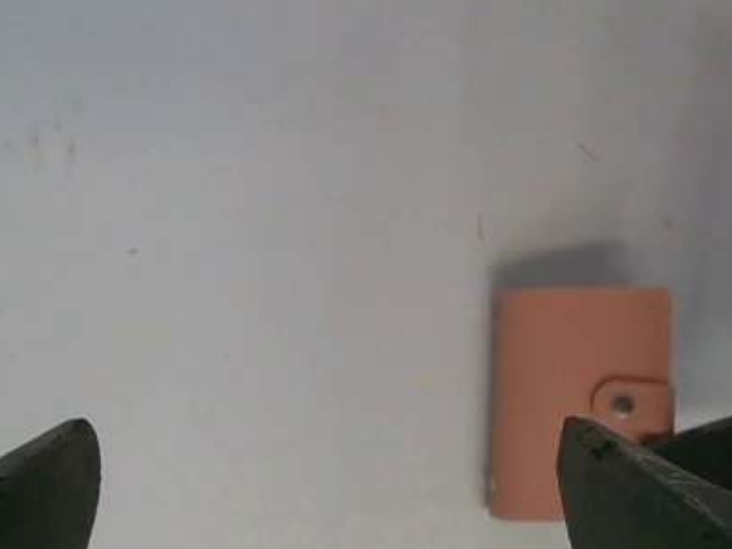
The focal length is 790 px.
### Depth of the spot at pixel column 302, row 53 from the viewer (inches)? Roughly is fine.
The spot at pixel column 302, row 53 sits about 13 in away.

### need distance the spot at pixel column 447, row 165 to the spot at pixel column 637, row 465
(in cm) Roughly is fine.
The distance is about 25 cm.

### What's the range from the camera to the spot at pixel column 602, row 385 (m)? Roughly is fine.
Roughly 0.35 m.

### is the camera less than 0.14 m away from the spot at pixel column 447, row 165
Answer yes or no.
no

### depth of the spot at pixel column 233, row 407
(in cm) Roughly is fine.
Around 32 cm.

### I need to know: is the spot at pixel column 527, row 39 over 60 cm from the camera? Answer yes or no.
no

